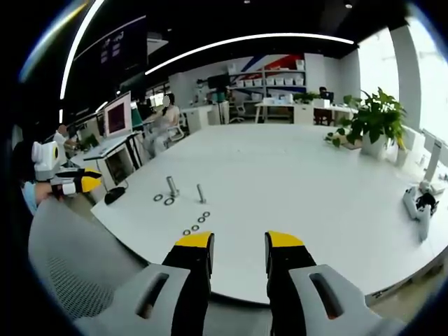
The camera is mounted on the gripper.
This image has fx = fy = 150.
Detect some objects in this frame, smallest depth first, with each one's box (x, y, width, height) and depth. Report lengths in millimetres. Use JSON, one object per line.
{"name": "black computer mouse", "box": [104, 187, 21, 18], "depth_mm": 434}
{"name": "metal bolt", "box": [167, 176, 12, 21], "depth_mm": 435}
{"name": "computer monitor", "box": [104, 92, 28, 46], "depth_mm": 650}
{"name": "green potted plant", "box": [293, 92, 27, 12], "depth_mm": 2900}
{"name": "white storage bin", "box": [295, 59, 9, 12], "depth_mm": 3925}
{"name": "white storage bin", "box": [295, 76, 9, 10], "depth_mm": 4206}
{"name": "white storage bin", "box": [275, 77, 9, 8], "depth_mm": 4478}
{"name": "white storage bin", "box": [253, 78, 9, 8], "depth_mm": 4744}
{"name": "office chair", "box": [229, 104, 17, 19], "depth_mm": 4952}

